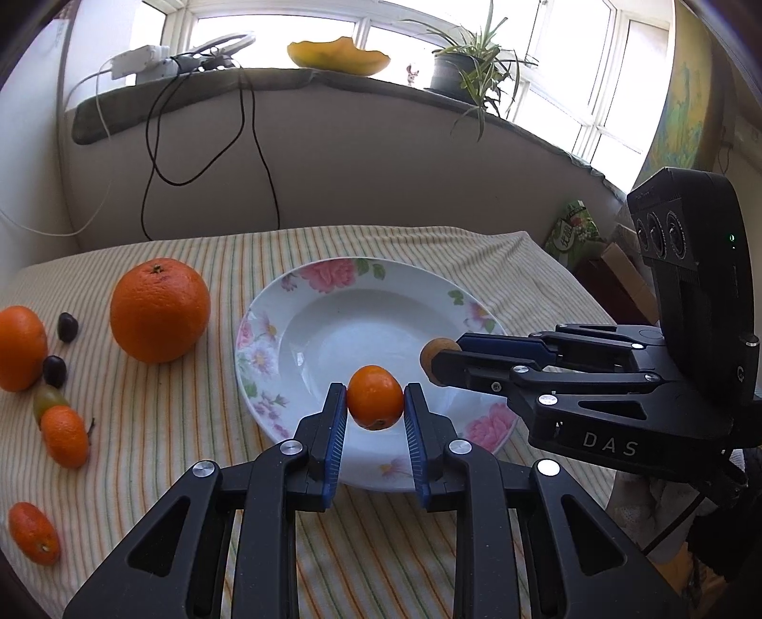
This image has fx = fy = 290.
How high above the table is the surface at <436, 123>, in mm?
127 millimetres
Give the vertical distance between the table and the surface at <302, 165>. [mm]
24 millimetres
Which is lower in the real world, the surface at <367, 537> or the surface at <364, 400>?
The surface at <367, 537>
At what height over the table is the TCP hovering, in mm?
43 millimetres
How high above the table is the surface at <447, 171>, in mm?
36 millimetres
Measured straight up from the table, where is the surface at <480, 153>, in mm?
90 millimetres
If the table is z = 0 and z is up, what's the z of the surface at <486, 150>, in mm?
100 millimetres
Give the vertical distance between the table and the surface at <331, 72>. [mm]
188 millimetres
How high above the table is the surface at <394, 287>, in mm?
18 millimetres
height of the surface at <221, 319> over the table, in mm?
0 millimetres
